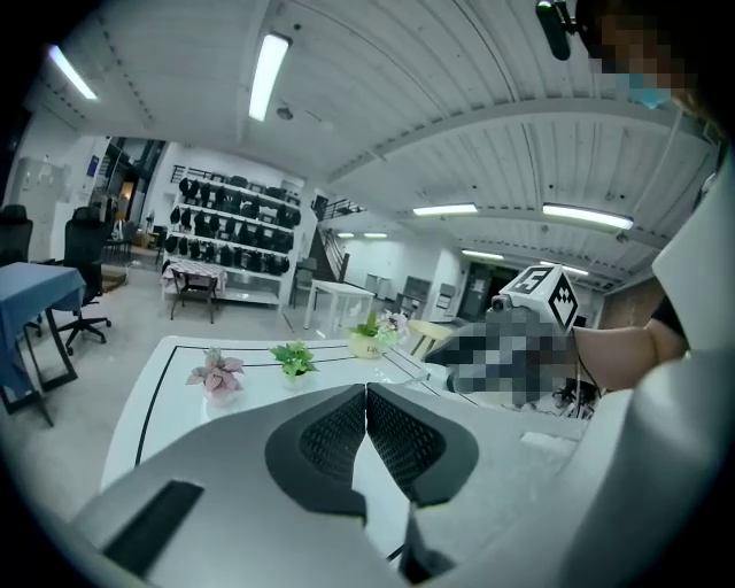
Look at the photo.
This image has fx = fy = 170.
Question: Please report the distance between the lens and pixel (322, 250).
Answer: 5.64 m

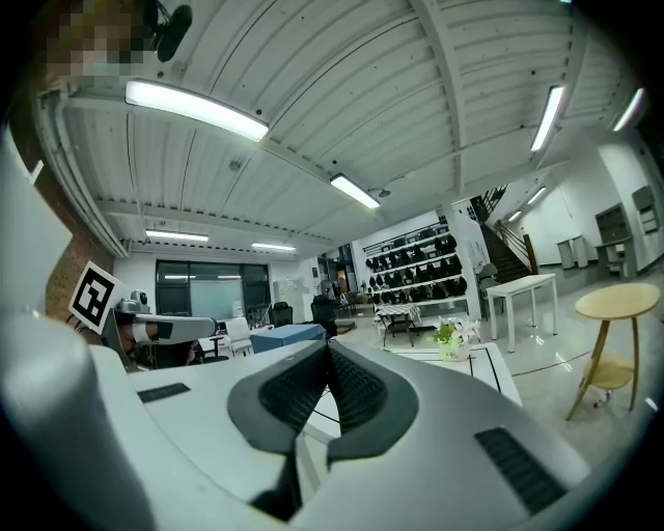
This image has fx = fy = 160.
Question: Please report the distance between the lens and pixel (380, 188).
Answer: 2.67 m

